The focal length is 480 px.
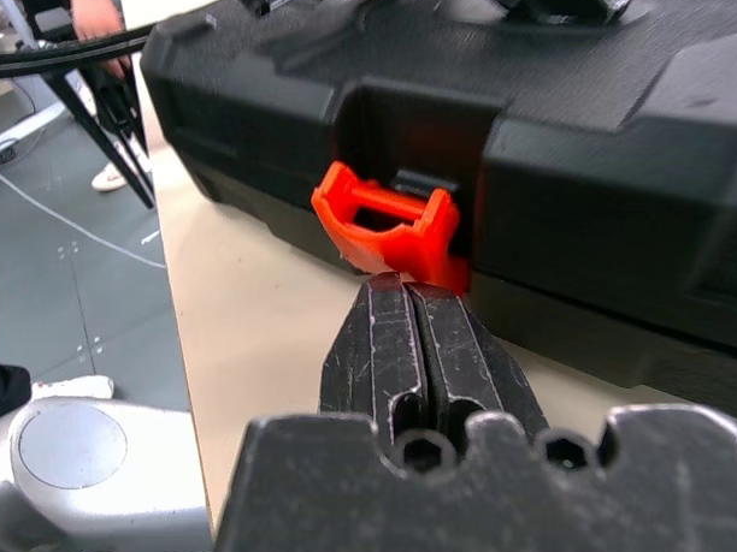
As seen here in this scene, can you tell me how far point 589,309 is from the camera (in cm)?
9.4

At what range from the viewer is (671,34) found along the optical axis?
91 mm

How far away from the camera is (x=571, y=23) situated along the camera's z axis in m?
0.102

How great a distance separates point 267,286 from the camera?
162 mm

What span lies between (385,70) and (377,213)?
31mm

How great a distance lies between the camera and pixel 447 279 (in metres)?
0.104

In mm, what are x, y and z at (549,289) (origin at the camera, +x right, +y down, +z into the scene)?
(36, 3, 94)

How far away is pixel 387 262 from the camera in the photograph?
102mm

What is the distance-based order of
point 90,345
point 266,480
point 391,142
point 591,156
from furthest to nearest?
point 90,345 > point 391,142 > point 591,156 > point 266,480

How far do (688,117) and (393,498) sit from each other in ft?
0.238

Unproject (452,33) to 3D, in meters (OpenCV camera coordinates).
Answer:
(0.019, -0.057, 0.110)

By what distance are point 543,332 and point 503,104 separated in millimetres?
51

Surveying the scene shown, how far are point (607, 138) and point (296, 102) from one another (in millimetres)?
65

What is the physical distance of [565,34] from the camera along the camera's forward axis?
0.099 m

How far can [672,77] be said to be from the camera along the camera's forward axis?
0.082m

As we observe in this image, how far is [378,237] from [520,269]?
29 mm

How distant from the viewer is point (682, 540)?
0.039 m

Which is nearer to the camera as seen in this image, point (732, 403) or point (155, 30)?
point (732, 403)

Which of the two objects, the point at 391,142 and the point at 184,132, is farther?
the point at 184,132

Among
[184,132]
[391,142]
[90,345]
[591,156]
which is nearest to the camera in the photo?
[591,156]

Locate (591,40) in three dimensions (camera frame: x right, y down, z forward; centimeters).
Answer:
(4.5, -4.8, 9.6)

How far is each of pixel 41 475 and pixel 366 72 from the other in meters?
0.259

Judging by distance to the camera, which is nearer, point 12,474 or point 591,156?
point 591,156
